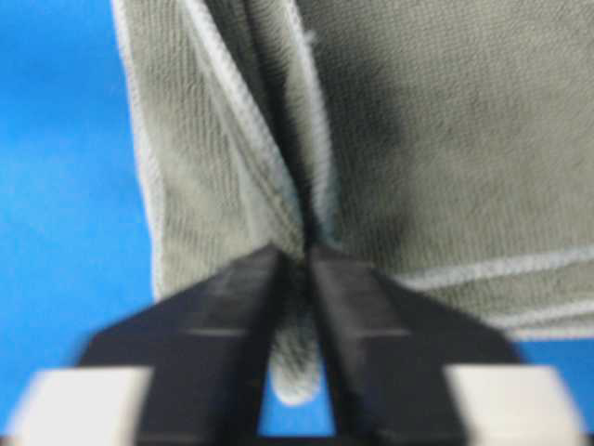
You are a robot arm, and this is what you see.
Operator: I want to know how far the spot at (100, 50) is from the camera. [mm]
Robot: Roughly 210mm.
Operator: Is the spot at (15, 362) in excess of 100mm from the lens?
Robot: yes
Operator: Work out how far the spot at (45, 190) is from the camera's viewpoint. [mm]
Robot: I'd say 217mm.
Operator: Can you tell me which is farther away, the spot at (522, 215) or the spot at (97, 113)?
Robot: I think the spot at (97, 113).
Operator: From the camera's point of view, is the spot at (341, 122) more than 350mm away?
Robot: no
Operator: The spot at (499, 255) — depth? [mm]
Robot: Its depth is about 182mm.
Operator: Not the pixel distance, the real one: how far is the spot at (499, 255) from the spot at (45, 190)? [mm]
Robot: ~157mm
